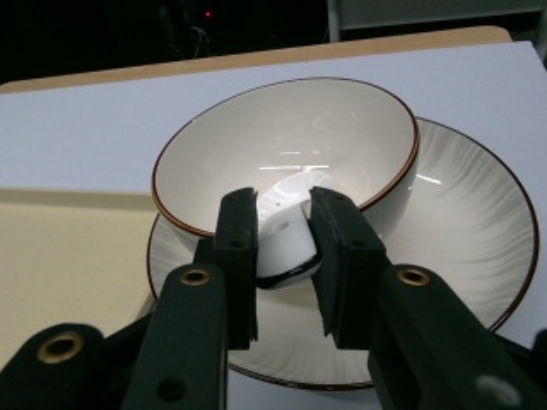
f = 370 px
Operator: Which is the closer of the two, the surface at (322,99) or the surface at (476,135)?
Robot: the surface at (322,99)
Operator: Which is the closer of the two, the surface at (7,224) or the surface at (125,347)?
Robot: the surface at (125,347)
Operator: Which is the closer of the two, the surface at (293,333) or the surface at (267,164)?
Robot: the surface at (293,333)
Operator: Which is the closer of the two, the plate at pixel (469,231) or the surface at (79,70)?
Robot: the plate at pixel (469,231)
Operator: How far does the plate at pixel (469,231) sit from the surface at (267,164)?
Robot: 10.3 cm
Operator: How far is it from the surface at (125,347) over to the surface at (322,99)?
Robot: 15.3 cm
